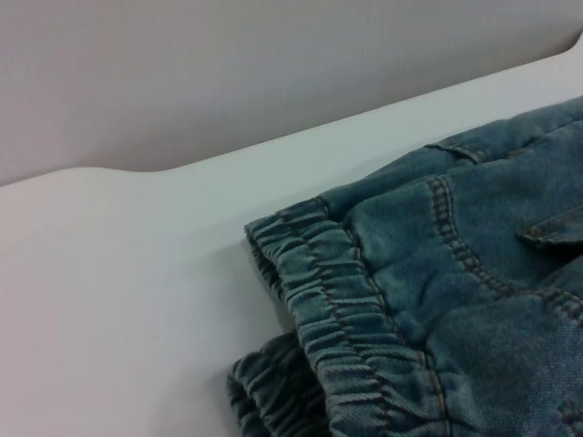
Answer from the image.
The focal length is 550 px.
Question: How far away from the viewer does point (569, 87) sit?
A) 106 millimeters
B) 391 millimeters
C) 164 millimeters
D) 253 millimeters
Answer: B

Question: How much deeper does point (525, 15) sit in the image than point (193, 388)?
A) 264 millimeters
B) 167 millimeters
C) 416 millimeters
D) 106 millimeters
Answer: B

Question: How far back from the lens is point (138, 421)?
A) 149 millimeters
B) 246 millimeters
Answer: B

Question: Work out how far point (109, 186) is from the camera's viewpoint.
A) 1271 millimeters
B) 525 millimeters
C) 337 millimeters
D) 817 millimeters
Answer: C

